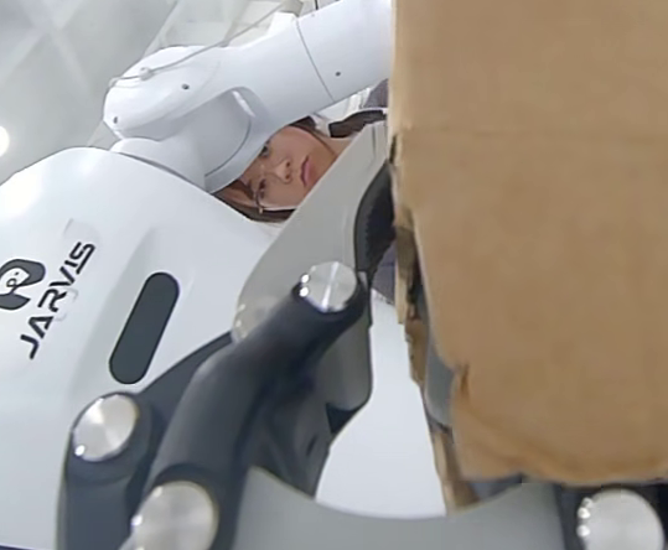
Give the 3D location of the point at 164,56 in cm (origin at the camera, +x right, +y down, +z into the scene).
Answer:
(-16.8, -20.7, 55.9)

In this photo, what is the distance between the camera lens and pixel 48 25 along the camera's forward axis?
14.811ft

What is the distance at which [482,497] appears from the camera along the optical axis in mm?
69

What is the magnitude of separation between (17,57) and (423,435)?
504.1cm

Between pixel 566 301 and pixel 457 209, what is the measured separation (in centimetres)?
1.6

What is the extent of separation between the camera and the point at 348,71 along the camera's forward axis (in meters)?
0.552

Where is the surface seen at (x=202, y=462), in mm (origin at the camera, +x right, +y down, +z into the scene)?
(-14, 19, 72)

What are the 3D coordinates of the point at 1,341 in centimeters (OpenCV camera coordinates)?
(-18.4, 3.4, 36.7)

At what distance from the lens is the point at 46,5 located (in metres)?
4.503

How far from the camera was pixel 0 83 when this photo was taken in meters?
4.459

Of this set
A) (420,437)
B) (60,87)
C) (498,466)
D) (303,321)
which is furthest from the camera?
(60,87)

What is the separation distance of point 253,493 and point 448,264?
0.105 ft

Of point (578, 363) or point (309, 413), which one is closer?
point (578, 363)

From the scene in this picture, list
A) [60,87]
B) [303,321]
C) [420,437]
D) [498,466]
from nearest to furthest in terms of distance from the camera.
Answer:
[498,466], [303,321], [420,437], [60,87]

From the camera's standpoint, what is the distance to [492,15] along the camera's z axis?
7.6 cm

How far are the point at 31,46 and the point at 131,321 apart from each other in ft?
16.436

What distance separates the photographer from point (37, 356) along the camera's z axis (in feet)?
1.194

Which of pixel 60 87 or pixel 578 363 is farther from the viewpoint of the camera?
pixel 60 87

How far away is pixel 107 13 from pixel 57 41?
24.33 inches

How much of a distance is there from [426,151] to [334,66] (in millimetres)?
512

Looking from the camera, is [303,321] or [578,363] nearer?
[578,363]

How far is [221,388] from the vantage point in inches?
3.15

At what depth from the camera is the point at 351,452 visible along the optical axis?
43.0 cm
